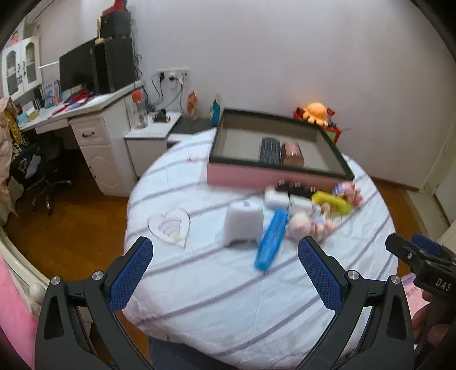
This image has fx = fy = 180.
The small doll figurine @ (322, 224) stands 3 cm high.
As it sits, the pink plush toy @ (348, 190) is 5 cm tall.
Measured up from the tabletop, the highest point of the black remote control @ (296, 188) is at 3 cm.
